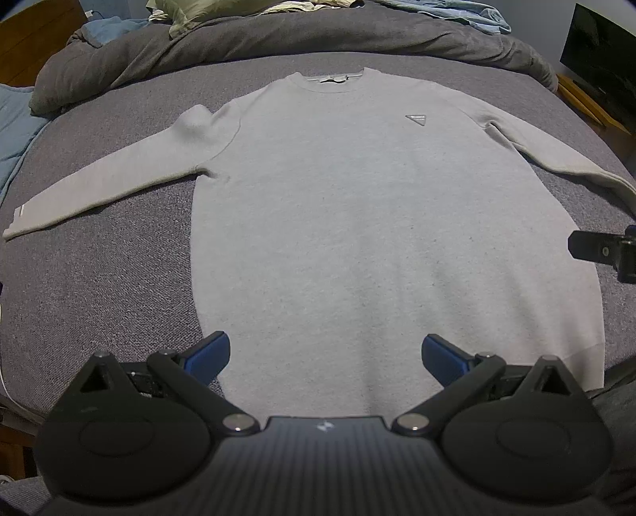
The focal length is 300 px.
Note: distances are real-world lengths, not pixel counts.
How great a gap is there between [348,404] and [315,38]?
0.89m

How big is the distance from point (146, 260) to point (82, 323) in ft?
0.42

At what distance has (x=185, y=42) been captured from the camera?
2.069 feet

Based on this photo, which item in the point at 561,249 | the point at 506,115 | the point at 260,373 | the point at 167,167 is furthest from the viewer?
the point at 506,115

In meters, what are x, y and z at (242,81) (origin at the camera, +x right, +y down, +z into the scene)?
(-0.201, -0.458, 0.606)

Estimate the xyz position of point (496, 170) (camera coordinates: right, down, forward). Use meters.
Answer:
(0.283, -0.162, 0.412)

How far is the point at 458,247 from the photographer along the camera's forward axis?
0.33m

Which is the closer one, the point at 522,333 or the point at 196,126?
the point at 522,333

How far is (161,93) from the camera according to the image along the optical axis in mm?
614

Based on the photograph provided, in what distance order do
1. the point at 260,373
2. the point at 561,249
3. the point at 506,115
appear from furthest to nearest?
the point at 506,115
the point at 561,249
the point at 260,373

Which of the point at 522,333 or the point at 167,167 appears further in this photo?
the point at 167,167

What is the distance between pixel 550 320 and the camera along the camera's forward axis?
0.28m

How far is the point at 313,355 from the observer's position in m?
0.28

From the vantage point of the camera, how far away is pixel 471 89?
597 mm

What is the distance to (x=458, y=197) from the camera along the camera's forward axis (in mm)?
375

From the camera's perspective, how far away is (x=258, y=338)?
28.3 cm

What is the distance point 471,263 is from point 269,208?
255 millimetres

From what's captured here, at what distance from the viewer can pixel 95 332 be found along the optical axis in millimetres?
286

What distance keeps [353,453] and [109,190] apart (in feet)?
1.82

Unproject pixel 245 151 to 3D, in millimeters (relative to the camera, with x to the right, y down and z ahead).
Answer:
(-125, -186, 434)

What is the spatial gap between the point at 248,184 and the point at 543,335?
42.8 cm

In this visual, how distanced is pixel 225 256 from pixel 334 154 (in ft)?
0.73

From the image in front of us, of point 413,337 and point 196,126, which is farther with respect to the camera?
point 196,126
